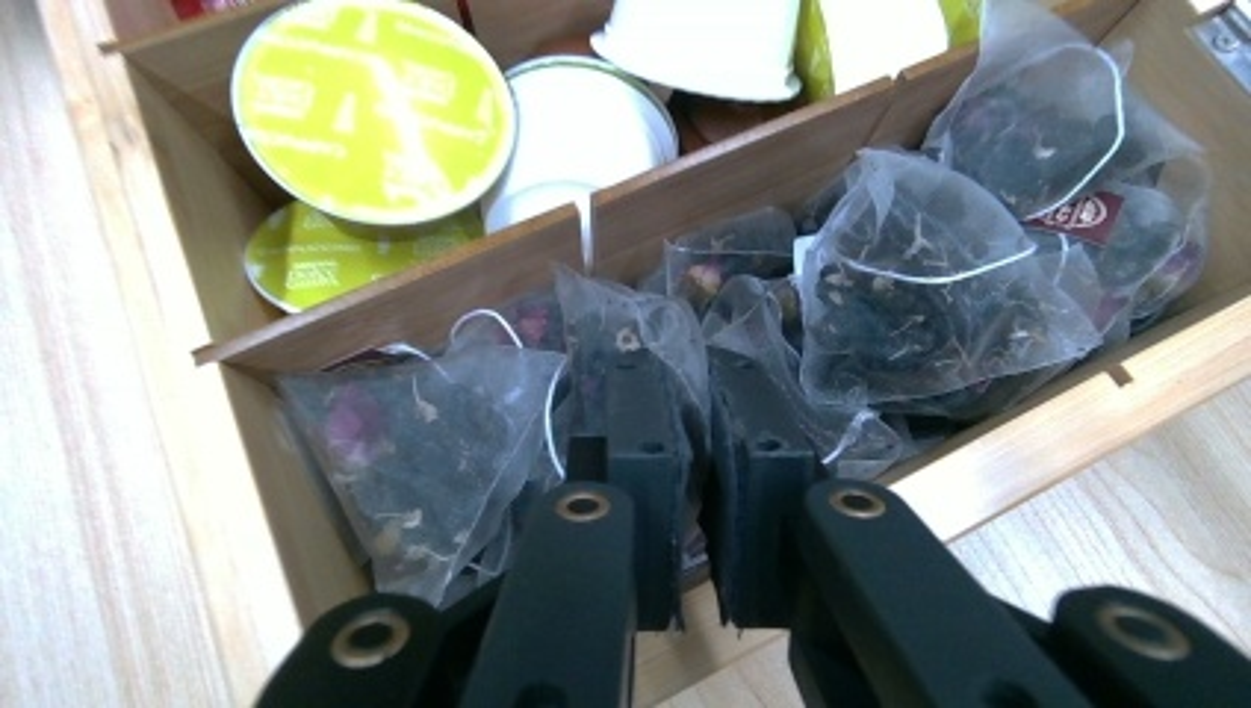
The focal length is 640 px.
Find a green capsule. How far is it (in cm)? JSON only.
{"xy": [373, 107], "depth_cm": 12.5}
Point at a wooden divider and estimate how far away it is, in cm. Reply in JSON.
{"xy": [709, 178], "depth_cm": 12.5}
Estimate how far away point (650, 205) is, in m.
0.123
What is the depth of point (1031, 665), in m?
0.046
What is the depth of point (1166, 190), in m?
0.142
